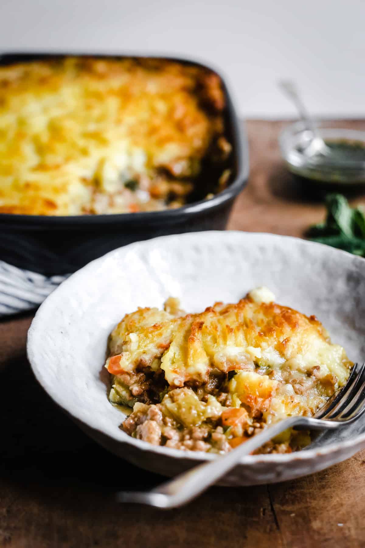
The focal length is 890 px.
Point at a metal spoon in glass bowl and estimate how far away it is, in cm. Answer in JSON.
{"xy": [307, 120], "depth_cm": 78.3}
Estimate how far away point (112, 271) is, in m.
0.488
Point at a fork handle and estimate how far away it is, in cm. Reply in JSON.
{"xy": [219, 465], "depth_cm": 34.3}
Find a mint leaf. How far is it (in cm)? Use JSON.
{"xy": [339, 213], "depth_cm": 62.6}
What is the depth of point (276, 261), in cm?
50.9
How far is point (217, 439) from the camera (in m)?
0.390
